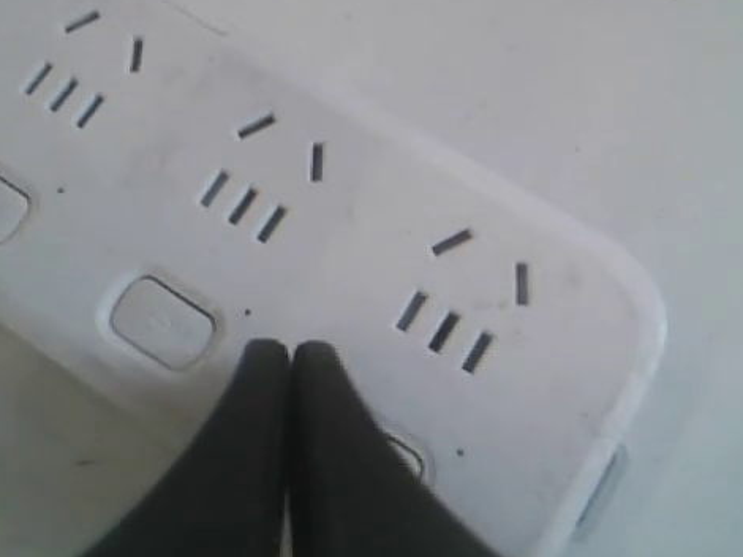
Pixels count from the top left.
Input: Based on the wrist camera, what up or down move of the end effector aligns it with the power strip at x=147, y=201 in inches? Format: JSON Use signs: + is down.
Output: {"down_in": -1.2}
Input: Is the power strip at x=147, y=201 to your left, gripper-wise? Format: JSON
Output: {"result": true}
Input: Robot, how far forward along the gripper's pointing direction is the power strip at x=147, y=201 from your fingertips in inches? Format: JSON
Output: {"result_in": 0.9}
